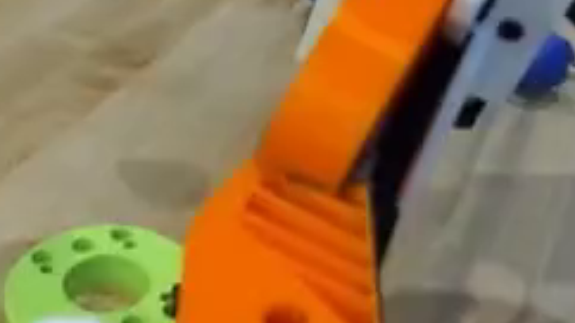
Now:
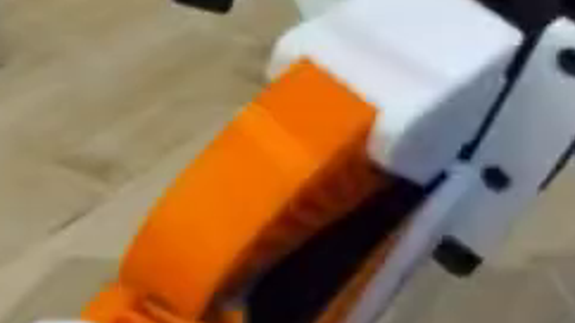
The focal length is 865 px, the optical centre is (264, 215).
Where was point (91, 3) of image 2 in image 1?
out of view
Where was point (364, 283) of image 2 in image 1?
moved
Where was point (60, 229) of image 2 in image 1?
out of view
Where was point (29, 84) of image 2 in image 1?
out of view
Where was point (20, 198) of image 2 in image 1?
out of view
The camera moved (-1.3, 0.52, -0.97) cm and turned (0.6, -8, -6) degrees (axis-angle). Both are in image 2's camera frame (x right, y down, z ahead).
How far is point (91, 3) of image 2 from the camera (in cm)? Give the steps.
Match in image 1: out of view, so can't triangulate
Estimated depth: about 64.9 cm
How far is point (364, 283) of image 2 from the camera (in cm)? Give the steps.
Match in image 1: it moved, so can't triangulate
Estimated depth: about 20.5 cm
